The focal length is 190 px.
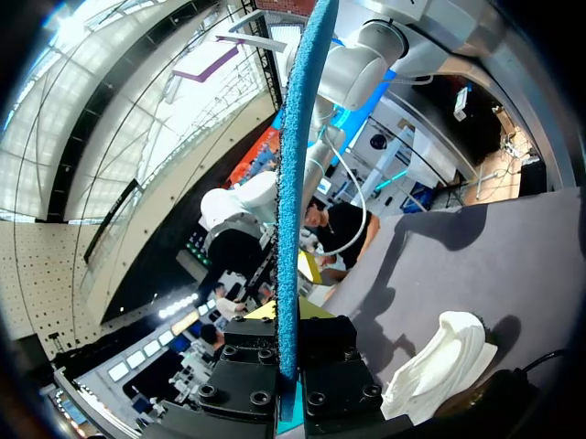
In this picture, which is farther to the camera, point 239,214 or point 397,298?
point 397,298

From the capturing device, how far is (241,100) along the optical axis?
512.8 centimetres

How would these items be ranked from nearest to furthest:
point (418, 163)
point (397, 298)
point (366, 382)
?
point (366, 382)
point (397, 298)
point (418, 163)

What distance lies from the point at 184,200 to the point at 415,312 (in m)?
6.64

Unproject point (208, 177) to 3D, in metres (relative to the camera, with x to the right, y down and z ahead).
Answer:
(-2.755, -1.540, 5.909)

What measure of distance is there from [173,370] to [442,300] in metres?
6.86

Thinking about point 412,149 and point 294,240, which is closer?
point 294,240

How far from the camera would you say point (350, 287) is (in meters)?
0.81

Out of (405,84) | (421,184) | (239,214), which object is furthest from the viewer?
(421,184)

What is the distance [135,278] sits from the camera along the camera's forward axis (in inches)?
181.13

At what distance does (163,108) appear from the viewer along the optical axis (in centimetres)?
381.1

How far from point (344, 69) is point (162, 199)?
646.7cm

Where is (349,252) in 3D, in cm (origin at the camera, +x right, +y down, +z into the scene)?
(41.9, 20.8, 134.6)

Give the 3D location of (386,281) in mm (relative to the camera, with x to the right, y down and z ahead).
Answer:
(315, 189, 565)

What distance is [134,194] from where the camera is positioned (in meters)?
4.58

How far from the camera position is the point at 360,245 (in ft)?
4.23

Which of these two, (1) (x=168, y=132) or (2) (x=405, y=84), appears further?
(1) (x=168, y=132)

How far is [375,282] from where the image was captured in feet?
2.07

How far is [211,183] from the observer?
6061 mm

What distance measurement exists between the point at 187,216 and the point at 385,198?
19.061 ft

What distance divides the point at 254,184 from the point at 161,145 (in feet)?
20.47

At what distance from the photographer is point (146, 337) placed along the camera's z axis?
4.18m
